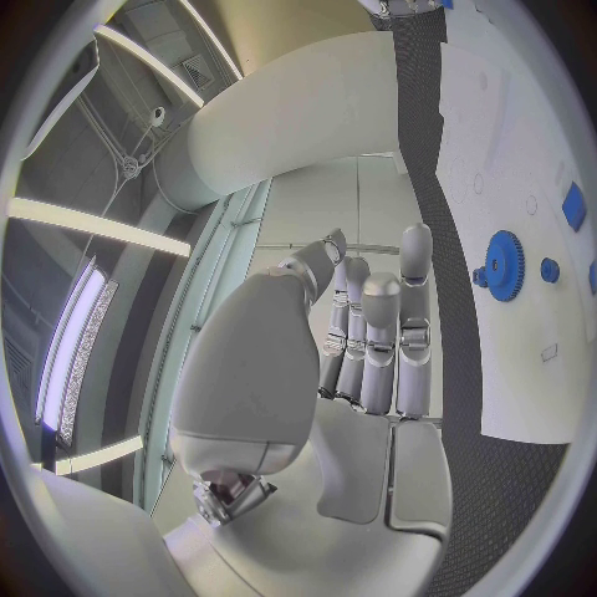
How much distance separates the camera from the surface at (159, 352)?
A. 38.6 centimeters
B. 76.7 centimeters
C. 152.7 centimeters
C. 152.7 centimeters
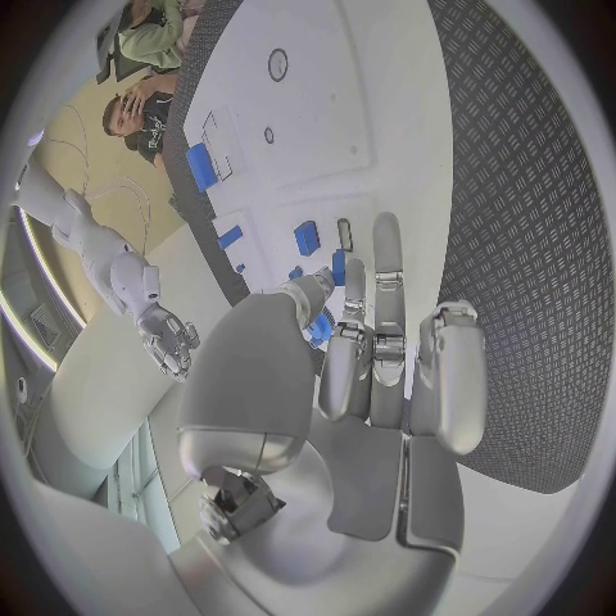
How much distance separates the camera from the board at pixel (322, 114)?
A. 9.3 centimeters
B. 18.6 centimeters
A. 9.3 centimeters
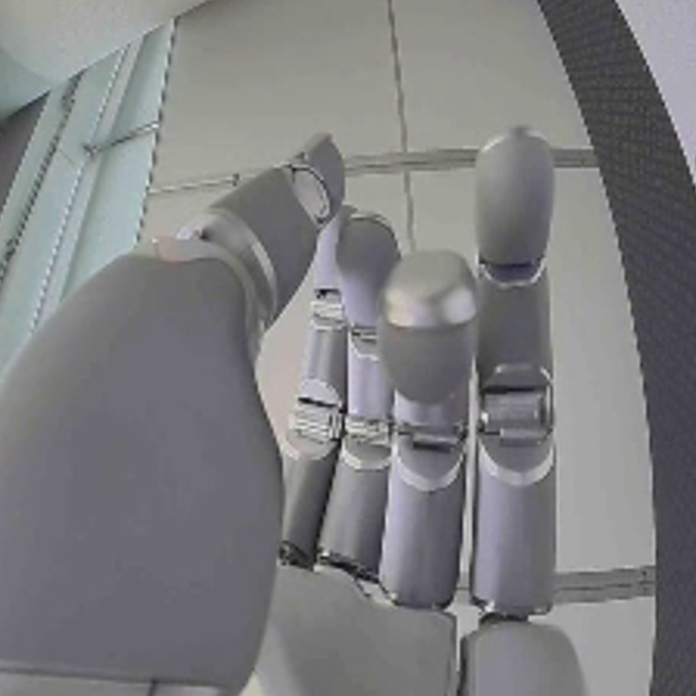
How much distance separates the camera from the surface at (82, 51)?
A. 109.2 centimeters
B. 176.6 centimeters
A. 109.2 centimeters
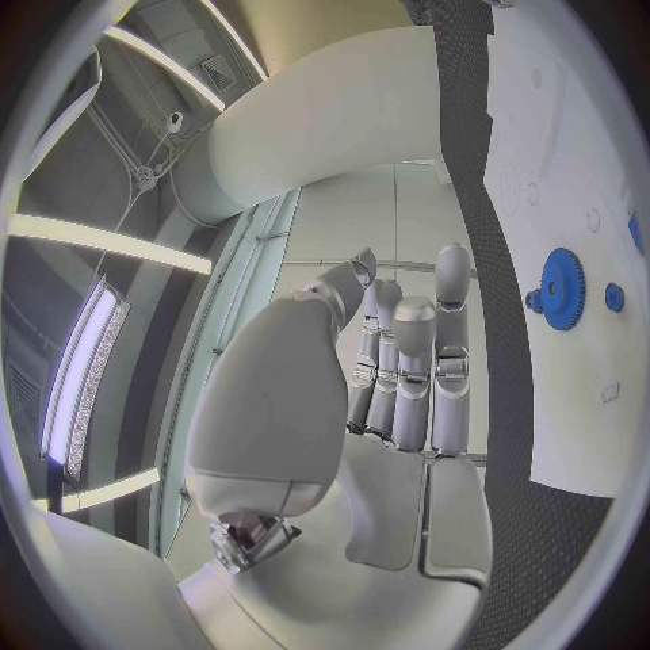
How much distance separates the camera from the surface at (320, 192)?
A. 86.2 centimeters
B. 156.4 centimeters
B. 156.4 centimeters
